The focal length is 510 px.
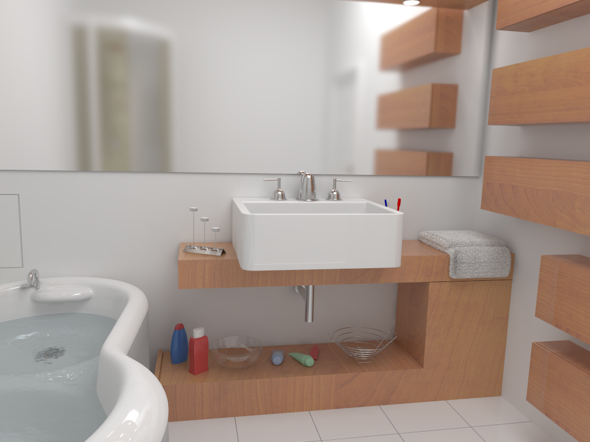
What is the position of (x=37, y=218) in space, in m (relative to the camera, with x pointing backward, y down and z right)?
(-2.29, -0.01, -1.15)

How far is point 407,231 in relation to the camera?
2640 mm

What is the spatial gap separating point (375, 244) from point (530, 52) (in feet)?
3.71

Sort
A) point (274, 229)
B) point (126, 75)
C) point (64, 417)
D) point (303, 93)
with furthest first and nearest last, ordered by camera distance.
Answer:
point (303, 93) → point (126, 75) → point (274, 229) → point (64, 417)

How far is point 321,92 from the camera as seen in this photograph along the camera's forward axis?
7.98 feet

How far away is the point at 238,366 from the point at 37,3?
177 cm

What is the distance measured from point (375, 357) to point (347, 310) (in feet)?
0.94

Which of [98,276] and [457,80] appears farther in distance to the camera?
[457,80]

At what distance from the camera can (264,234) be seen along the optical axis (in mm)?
1935

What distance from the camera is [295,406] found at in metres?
2.28

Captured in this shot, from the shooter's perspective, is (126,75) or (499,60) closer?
(126,75)

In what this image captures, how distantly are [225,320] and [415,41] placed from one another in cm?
165

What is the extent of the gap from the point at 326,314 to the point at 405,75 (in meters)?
1.26

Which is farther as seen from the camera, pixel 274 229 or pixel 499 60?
pixel 499 60

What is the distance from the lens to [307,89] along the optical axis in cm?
242

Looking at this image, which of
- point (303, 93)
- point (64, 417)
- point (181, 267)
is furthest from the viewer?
point (303, 93)

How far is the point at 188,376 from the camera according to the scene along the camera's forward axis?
2.24m

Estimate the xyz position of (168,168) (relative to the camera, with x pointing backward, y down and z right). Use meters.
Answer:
(-2.35, -0.24, -0.58)

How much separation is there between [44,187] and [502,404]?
2327 millimetres

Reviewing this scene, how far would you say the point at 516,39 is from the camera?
7.73 ft

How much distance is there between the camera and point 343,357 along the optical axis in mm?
2472

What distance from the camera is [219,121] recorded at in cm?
236

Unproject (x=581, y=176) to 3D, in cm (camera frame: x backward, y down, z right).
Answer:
(-175, -15, 98)
